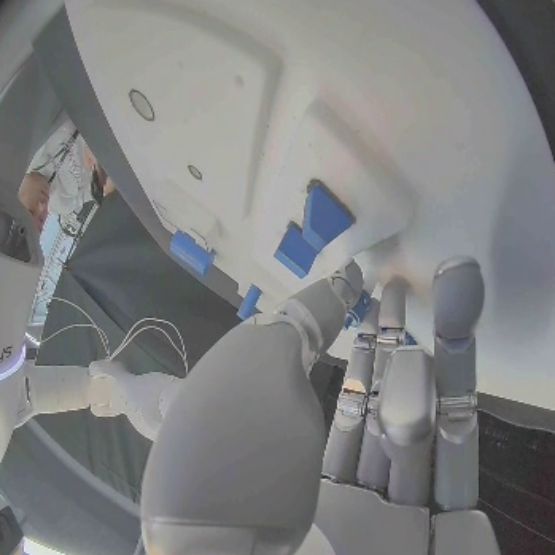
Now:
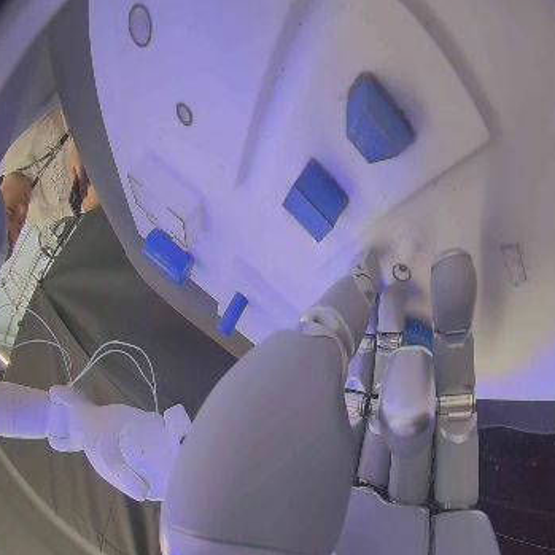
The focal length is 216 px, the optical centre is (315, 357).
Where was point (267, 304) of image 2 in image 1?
[276, 295]
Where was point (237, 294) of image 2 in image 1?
[253, 286]
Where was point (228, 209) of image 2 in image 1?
[239, 229]
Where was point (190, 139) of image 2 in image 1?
[202, 187]
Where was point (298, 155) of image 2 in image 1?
[282, 214]
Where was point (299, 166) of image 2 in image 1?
[285, 223]
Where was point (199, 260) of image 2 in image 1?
[220, 254]
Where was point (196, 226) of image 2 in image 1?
[215, 235]
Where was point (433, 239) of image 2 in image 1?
[388, 273]
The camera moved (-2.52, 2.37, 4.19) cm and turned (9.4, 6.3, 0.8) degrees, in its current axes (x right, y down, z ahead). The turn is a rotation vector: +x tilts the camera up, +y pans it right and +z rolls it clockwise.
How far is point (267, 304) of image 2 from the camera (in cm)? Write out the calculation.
In image 1: (276, 295)
Lens distortion: too large to triangulate
Depth ≈ 19.9 cm
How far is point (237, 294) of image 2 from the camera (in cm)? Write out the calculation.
In image 1: (253, 286)
Lens distortion: too large to triangulate
Depth ≈ 20.4 cm
